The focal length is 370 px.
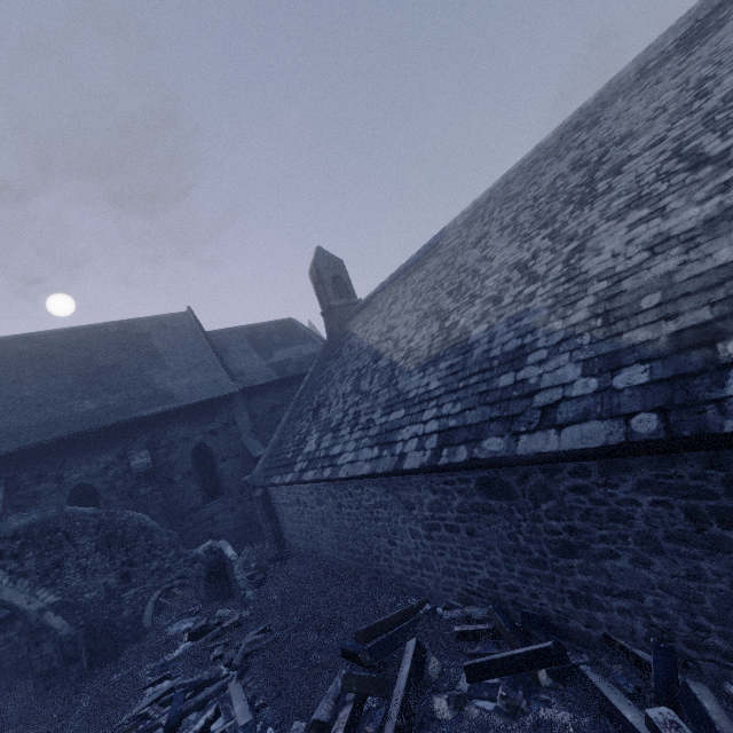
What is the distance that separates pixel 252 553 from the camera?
15219 mm

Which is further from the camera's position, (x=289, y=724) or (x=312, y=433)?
(x=312, y=433)

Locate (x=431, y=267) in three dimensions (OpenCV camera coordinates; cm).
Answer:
(208, -318, 1177)

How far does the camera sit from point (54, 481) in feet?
44.3

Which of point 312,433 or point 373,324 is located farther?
point 373,324

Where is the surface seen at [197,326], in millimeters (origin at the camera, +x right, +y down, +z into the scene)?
(-9608, -2247, 20844)

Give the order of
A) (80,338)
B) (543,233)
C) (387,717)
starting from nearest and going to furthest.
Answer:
(387,717)
(543,233)
(80,338)

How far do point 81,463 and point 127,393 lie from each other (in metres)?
3.27

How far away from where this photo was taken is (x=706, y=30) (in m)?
6.62

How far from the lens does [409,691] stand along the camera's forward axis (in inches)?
189

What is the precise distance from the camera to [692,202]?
4492 mm

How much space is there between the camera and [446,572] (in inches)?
260

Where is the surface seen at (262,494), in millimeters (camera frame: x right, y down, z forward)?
(-4103, 5055, 14508)

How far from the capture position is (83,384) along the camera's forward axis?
16000 millimetres

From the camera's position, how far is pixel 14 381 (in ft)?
50.4

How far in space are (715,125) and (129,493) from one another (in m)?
18.9

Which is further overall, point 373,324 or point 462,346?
point 373,324

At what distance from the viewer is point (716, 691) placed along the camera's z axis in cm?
358

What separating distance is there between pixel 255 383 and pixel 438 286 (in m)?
11.5

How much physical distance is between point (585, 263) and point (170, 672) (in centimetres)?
1181

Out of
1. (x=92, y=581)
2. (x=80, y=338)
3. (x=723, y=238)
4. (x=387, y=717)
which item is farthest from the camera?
(x=80, y=338)

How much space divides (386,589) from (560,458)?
5.93 metres

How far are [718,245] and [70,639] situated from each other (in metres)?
14.7
